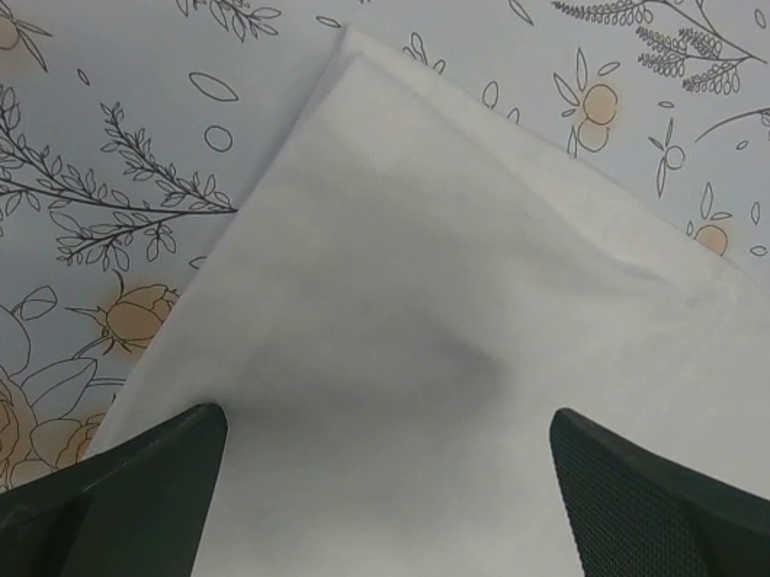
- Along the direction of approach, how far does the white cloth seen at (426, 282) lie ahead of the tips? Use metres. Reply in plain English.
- 0.031m more.
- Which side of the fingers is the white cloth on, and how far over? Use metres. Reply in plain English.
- Around 0.011m to the right.
